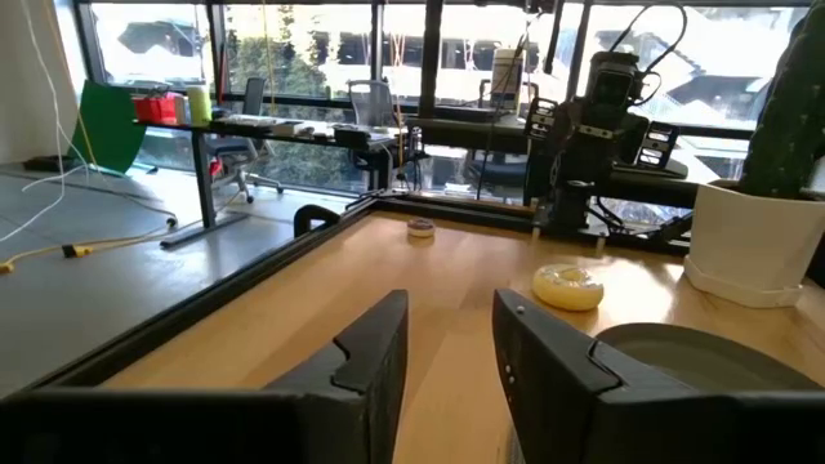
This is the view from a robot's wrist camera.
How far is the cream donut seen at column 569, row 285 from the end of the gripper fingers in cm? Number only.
41.6
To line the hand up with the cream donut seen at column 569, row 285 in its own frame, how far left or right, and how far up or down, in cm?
16.8 to the right, then 16.5 down
